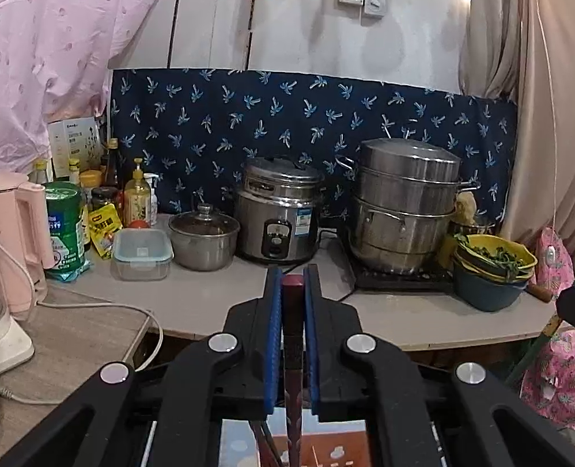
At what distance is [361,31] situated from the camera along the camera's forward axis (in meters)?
1.103

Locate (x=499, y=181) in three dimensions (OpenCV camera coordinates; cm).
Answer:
(74.6, -15.9, 107.6)

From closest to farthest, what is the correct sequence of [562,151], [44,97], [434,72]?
[44,97]
[562,151]
[434,72]

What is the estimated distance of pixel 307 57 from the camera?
113.2cm

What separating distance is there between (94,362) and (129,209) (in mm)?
591

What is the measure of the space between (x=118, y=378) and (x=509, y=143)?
53.23 inches

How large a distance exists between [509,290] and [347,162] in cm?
65.8

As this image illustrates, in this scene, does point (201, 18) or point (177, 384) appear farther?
point (201, 18)

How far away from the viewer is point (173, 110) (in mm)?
1092

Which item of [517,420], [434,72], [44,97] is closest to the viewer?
[517,420]

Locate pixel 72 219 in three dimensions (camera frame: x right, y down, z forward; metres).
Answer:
(-0.486, -0.016, 0.696)

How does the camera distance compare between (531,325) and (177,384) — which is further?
(531,325)

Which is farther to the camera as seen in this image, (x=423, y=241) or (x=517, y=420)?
(x=423, y=241)

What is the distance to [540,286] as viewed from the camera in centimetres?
88.1

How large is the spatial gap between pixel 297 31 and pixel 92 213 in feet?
2.968

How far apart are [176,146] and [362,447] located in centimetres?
107.1

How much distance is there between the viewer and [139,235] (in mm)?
885

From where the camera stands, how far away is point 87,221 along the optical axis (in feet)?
2.849

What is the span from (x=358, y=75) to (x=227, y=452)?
1.190 metres

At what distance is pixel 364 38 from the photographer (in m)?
1.112

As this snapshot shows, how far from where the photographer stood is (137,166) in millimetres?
977

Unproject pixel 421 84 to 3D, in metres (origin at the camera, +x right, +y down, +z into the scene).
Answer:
(0.507, -0.547, 1.176)

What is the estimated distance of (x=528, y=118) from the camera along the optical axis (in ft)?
3.181
